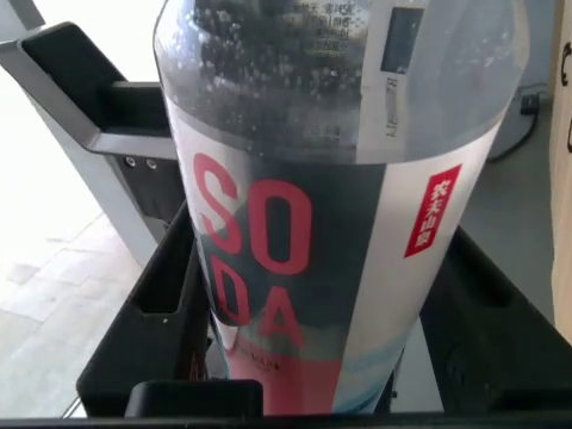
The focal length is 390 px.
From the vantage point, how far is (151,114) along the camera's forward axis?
0.258 meters

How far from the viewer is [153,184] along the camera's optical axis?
27.1 centimetres

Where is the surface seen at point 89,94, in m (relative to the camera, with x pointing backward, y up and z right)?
(-0.256, 0.081, -0.133)

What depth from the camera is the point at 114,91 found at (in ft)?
0.852

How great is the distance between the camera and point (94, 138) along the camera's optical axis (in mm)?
258

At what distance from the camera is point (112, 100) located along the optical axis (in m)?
0.262

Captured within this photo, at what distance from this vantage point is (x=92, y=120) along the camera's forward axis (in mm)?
254

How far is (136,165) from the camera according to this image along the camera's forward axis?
26.1cm

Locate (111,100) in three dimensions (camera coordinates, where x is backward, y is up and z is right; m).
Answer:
(-0.263, 0.079, -0.121)

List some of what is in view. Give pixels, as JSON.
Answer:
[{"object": "held bottle", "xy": [333, 179]}]

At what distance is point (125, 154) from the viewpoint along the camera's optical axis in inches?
9.93
